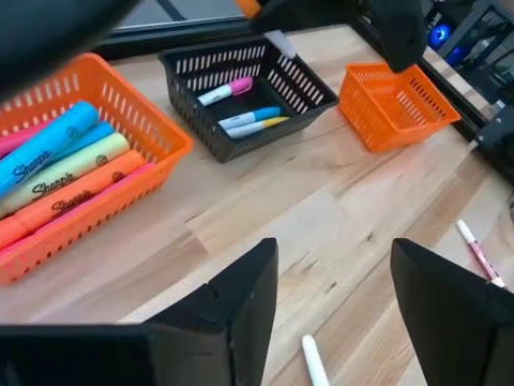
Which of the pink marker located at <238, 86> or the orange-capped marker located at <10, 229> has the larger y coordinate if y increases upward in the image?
The pink marker
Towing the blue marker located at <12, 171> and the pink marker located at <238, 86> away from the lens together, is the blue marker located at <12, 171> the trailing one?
Yes
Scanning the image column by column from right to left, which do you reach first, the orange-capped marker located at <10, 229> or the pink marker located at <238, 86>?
The pink marker
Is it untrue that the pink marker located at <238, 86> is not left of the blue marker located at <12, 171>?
No
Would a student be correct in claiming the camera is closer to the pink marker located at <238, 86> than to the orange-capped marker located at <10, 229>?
No
